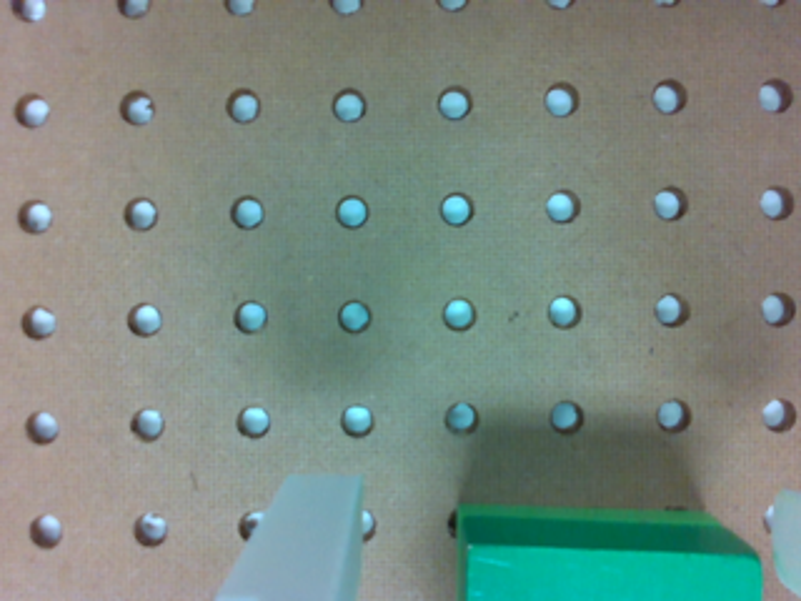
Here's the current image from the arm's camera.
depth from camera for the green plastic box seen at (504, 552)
roughly 15.5 cm

